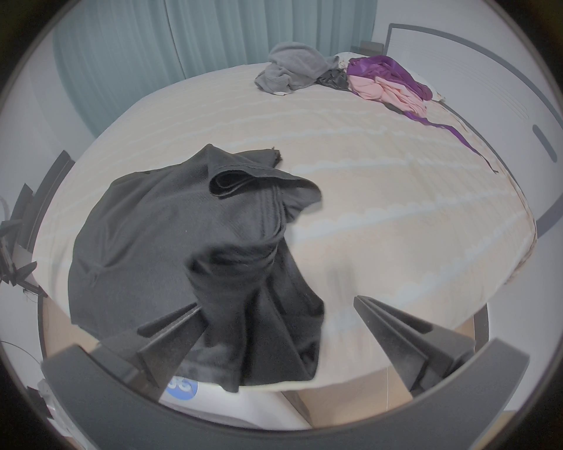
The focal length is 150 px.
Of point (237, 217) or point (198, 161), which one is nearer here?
point (237, 217)

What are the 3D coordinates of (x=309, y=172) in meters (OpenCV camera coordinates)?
(0.032, -0.058, 0.163)

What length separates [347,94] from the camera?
1.006 feet

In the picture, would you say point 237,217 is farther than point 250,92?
No

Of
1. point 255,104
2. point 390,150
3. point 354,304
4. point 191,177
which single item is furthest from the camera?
point 255,104

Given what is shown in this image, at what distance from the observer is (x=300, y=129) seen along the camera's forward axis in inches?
8.18

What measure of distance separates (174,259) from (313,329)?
112 millimetres

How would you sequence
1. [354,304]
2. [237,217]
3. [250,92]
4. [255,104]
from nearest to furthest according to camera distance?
[354,304] → [237,217] → [255,104] → [250,92]

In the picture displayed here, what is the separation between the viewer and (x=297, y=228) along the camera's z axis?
131 millimetres

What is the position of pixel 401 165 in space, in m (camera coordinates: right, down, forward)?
(0.167, -0.083, 0.168)

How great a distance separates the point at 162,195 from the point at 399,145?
0.33m

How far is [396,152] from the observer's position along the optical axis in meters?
0.18

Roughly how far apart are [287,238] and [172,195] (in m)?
0.12

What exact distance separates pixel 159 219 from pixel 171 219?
0.044ft

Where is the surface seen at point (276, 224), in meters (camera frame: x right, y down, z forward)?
(-0.004, 0.000, 0.114)

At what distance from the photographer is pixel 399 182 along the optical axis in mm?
153

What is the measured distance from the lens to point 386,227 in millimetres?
126

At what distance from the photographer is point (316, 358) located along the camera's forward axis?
8.1 cm

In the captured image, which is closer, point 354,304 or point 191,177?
point 354,304

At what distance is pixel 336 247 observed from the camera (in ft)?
0.40

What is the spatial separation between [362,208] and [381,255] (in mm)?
48

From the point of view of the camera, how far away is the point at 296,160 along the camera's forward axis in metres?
0.17

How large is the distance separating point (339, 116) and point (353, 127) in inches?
1.81
